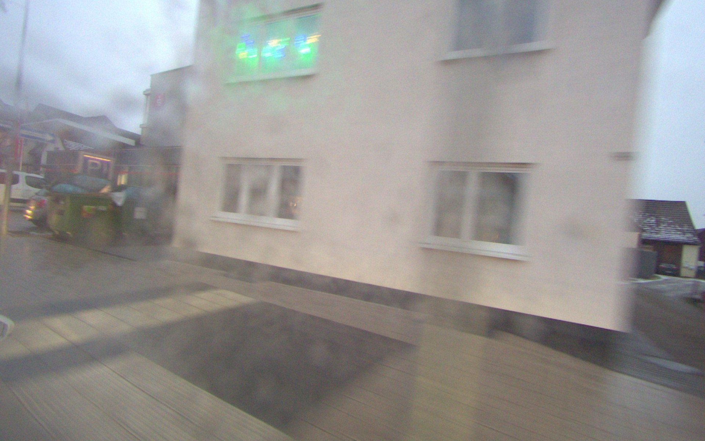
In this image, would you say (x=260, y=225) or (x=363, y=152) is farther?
(x=260, y=225)

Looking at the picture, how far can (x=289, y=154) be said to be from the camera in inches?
266

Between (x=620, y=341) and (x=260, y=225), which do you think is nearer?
(x=620, y=341)

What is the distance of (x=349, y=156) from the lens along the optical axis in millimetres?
6177

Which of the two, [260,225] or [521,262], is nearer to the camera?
[521,262]

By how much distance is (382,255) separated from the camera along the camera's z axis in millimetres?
5879

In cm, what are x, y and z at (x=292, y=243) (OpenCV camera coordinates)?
(-113, 24, 665)

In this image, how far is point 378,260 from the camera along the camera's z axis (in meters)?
5.87

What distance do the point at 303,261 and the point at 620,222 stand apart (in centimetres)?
472

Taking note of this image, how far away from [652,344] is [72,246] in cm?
1273

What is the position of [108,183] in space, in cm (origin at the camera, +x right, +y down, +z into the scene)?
(-694, -128, 1023)

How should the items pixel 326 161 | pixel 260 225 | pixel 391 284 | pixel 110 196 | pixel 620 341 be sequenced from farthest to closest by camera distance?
pixel 110 196 > pixel 260 225 > pixel 326 161 > pixel 391 284 > pixel 620 341

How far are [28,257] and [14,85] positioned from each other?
5.25 meters

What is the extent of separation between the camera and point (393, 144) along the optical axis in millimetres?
5826

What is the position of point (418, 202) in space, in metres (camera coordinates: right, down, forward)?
(0.99, -0.42, 5.63)

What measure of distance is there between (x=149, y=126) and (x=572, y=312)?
3456cm

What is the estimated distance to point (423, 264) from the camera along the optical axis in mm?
5547

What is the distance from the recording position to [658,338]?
7223 mm

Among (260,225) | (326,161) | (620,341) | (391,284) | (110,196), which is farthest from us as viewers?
(110,196)

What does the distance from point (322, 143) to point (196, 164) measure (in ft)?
10.6

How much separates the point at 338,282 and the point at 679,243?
4836 centimetres

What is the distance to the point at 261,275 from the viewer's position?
22.5ft

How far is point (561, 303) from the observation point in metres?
4.70
